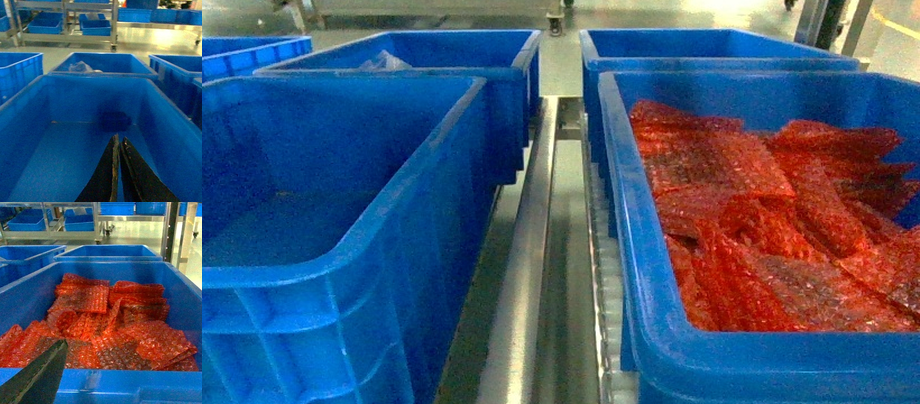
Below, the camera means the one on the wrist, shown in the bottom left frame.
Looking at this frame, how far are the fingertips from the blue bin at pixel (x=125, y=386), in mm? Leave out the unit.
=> 45
